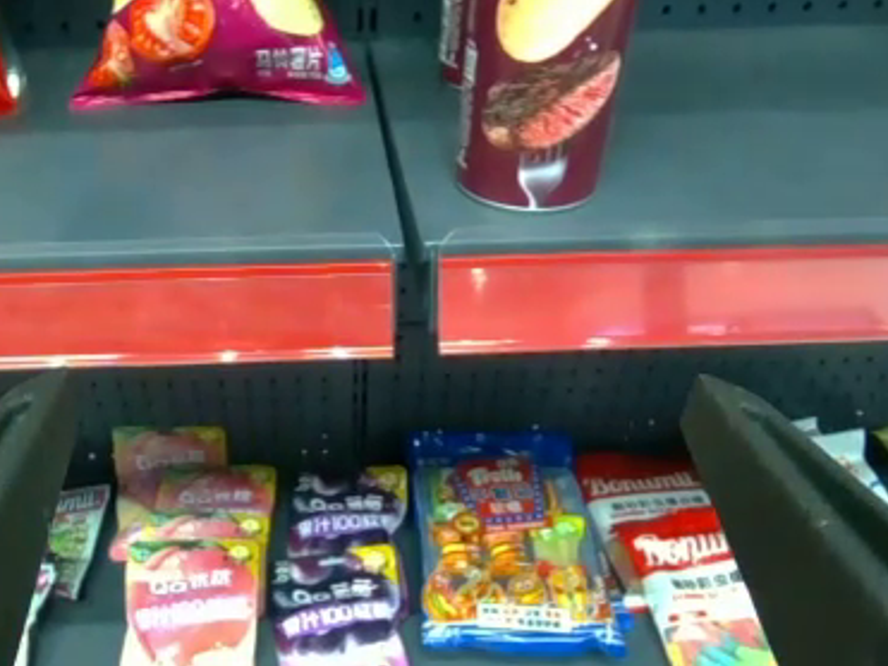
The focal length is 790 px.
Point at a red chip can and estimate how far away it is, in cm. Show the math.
Pixel: (549, 37)
Opposite edges: (464, 93), (612, 102)
Apparent size = sqrt((612 - 464)**2 + (102 - 93)**2) = 148 px
Real size ~ 6.1 cm
Distance from the camera = focal length * real size / apparent size = 790 * 6.1 / 148 = 32.6 cm
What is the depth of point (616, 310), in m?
0.330
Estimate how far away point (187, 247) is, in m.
0.325
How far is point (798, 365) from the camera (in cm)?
79.9
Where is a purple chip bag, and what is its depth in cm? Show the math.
Pixel: (197, 41)
Opposite edges: (100, 50), (342, 46)
Apparent size = sqrt((342 - 100)**2 + (50 - 46)**2) = 242 px
Real size ~ 13.8 cm
Distance from the camera = focal length * real size / apparent size = 790 * 13.8 / 242 = 45.0 cm
